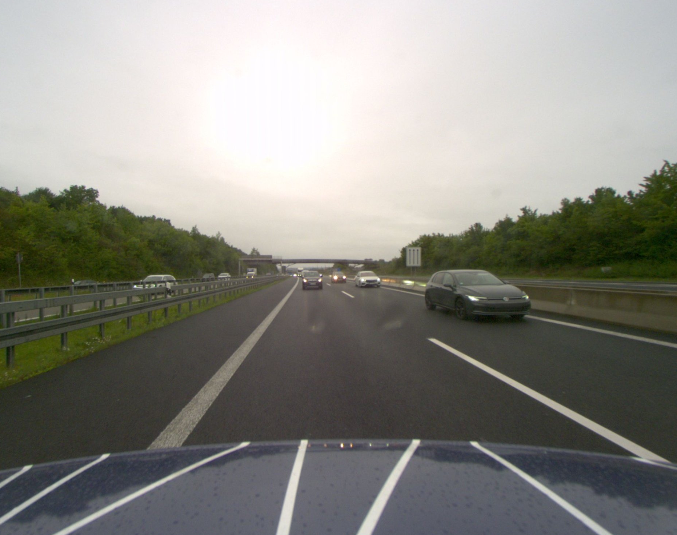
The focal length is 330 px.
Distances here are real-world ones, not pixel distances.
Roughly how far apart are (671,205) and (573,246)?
10847 mm

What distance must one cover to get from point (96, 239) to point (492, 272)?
6295cm

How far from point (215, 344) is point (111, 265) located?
50376 mm

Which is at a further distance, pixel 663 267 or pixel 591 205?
pixel 591 205

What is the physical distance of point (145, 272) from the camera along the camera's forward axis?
54881mm

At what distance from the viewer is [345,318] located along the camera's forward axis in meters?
11.6

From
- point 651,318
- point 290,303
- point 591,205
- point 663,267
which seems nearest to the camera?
point 651,318

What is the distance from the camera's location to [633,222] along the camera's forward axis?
120 ft

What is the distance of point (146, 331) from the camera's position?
346 inches

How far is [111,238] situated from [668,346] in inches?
2629

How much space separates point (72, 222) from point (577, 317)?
188ft

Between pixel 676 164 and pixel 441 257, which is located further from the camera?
pixel 441 257

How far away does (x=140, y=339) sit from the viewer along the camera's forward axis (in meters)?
8.39

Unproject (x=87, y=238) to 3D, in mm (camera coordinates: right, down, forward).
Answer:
(-36845, -4164, 44820)

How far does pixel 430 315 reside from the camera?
12.0 metres

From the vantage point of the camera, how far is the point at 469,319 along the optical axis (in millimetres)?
10995

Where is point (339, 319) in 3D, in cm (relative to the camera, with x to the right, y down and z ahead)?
(-7, 180, 1146)

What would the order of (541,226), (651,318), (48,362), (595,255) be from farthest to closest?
(541,226)
(595,255)
(651,318)
(48,362)

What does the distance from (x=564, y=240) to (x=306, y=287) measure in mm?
38492

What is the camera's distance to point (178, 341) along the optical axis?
786 cm

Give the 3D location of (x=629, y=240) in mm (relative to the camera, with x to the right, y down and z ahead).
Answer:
(30442, -2715, 38701)

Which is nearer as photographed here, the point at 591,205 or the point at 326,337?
the point at 326,337

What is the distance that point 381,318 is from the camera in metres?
11.3
